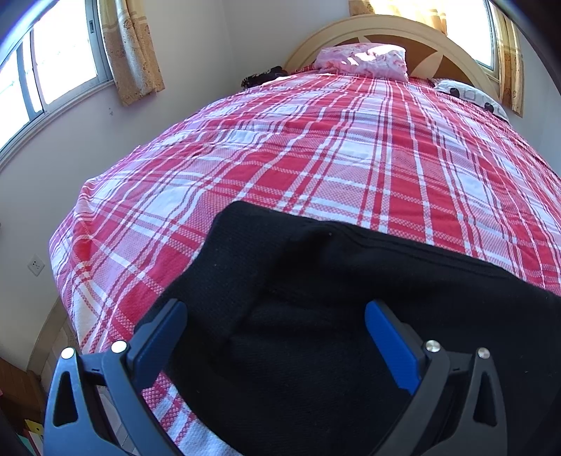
What is the distance between the camera and the point at 221,169? [cm] Leave out the unit.
23.1
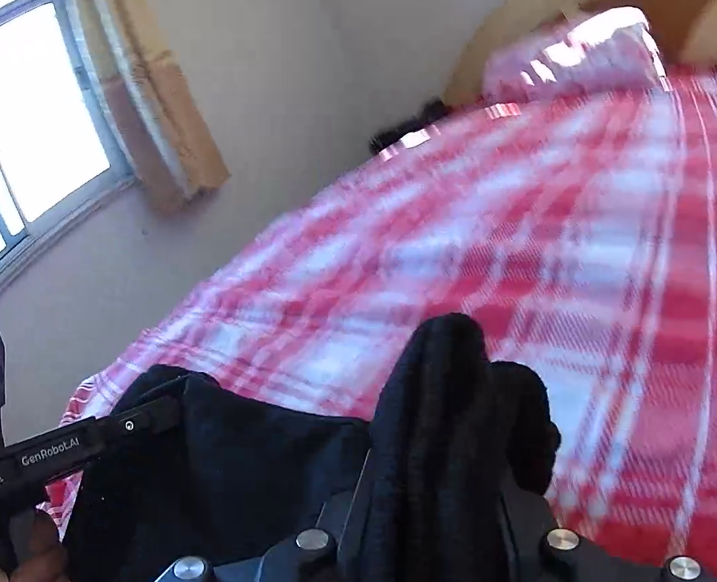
What is the distance between the camera and the point at 271,176? [cm] Leave out the unit.
166.3
